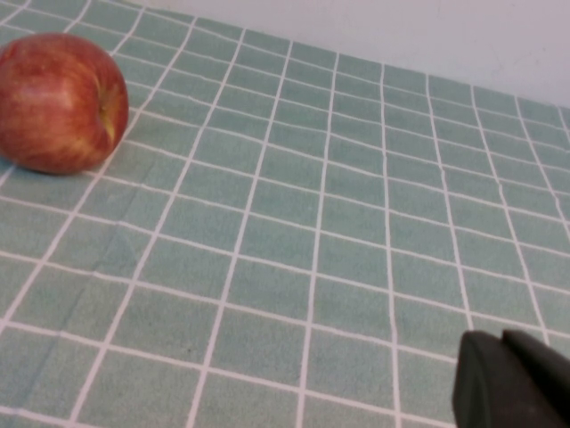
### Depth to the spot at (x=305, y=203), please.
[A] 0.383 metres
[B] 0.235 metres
A

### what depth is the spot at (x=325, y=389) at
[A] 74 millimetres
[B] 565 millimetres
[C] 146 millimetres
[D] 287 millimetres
D

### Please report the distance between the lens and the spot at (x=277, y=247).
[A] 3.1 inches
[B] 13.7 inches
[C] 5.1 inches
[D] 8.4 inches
B

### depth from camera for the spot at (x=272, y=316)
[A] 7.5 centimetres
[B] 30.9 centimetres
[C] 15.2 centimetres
B

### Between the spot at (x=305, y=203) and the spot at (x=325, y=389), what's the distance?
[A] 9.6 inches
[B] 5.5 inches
B

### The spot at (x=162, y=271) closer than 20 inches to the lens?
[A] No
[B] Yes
B

